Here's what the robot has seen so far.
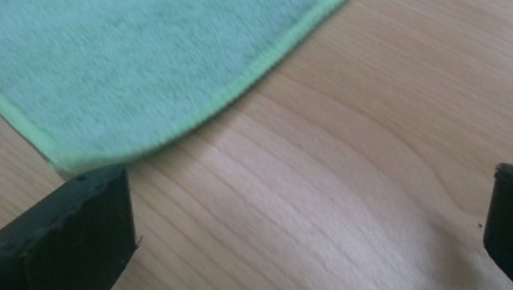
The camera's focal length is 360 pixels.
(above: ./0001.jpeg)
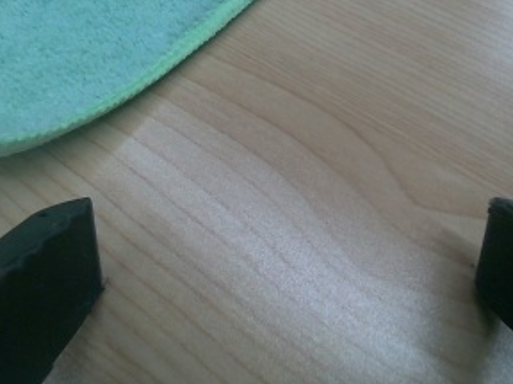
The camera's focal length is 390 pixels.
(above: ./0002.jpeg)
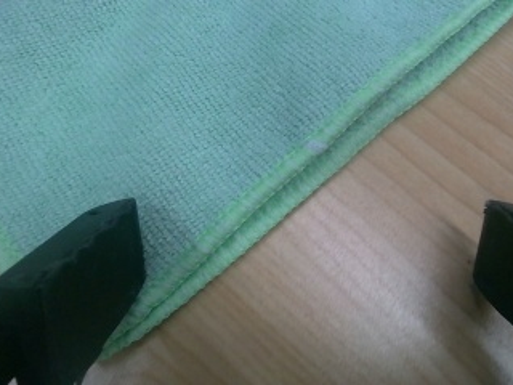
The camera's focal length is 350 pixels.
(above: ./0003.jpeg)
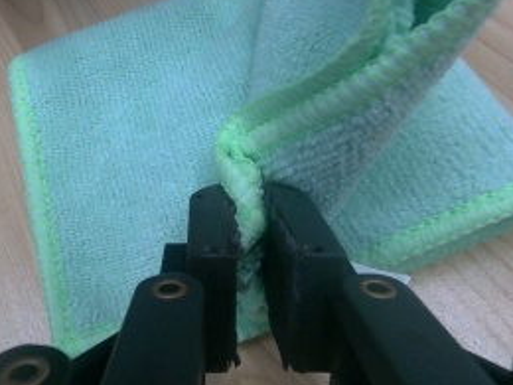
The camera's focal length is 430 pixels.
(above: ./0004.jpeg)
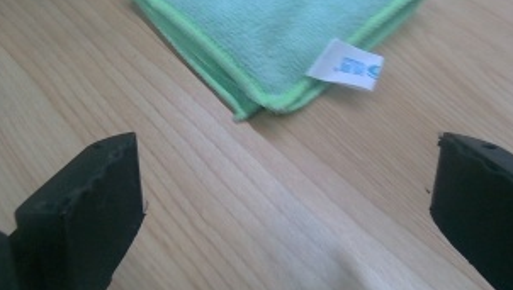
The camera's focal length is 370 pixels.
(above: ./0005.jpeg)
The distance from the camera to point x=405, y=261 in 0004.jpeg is 0.10 meters.
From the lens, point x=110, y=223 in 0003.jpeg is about 0.07 meters away.
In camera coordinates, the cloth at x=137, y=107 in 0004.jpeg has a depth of 0.14 meters.
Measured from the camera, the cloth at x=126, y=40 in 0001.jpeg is 0.16 meters away.
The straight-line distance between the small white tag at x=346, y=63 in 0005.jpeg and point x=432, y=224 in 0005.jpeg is 0.08 meters.
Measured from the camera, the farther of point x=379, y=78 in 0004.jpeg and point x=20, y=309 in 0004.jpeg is point x=20, y=309 in 0004.jpeg.
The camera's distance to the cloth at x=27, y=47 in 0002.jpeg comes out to 0.13 meters.
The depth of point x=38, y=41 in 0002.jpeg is 0.13 meters.
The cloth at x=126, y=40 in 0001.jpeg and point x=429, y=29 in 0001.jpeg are 0.13 meters apart.
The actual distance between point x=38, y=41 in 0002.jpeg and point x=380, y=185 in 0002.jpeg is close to 0.12 meters.
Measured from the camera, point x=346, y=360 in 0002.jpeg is 0.09 meters away.
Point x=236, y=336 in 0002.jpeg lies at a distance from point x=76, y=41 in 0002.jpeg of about 0.11 meters.
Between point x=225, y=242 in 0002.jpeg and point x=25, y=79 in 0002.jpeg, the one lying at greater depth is point x=25, y=79 in 0002.jpeg.
